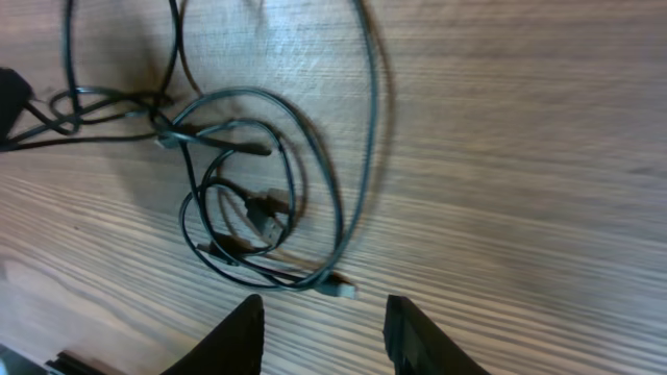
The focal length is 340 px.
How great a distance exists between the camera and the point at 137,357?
341 millimetres

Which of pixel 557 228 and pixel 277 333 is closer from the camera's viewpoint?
pixel 557 228

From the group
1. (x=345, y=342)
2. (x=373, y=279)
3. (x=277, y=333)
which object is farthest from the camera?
(x=277, y=333)

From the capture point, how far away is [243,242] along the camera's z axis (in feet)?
0.730

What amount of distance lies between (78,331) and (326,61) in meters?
0.420

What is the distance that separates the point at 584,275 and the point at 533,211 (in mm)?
35

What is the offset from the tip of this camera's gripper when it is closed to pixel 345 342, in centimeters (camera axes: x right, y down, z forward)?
(1.0, 6.5, 12.0)

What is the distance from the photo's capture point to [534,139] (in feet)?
0.446

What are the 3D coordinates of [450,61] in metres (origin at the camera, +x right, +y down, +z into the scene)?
(0.050, -0.052, 0.139)

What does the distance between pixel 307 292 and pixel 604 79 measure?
0.181 m

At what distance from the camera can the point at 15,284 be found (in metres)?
0.406

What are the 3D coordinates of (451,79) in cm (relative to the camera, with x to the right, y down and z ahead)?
(5.1, -4.5, 14.1)

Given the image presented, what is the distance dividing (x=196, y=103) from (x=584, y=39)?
0.614 feet

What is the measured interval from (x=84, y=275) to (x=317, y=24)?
0.333 meters

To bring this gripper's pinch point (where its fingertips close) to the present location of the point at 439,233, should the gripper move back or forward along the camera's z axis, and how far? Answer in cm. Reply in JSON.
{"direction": "forward", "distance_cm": 7.1}

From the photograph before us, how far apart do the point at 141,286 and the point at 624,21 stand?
0.350 metres

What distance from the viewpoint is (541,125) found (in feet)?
0.438

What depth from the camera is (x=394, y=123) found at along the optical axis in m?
0.157

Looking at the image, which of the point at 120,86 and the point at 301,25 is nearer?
the point at 301,25

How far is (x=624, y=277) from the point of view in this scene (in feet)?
0.456

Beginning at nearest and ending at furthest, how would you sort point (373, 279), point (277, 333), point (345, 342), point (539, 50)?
1. point (539, 50)
2. point (373, 279)
3. point (345, 342)
4. point (277, 333)

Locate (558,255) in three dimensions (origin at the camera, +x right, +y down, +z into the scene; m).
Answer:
(0.100, 0.030, 0.147)

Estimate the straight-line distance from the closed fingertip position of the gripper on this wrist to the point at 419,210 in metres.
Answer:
0.087

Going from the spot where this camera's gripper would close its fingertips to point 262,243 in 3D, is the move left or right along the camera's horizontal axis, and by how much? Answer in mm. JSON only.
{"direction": "left", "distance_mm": 43}

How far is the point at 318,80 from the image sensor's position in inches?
6.50

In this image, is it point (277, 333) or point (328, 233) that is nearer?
point (328, 233)

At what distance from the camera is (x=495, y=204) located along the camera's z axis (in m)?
0.150
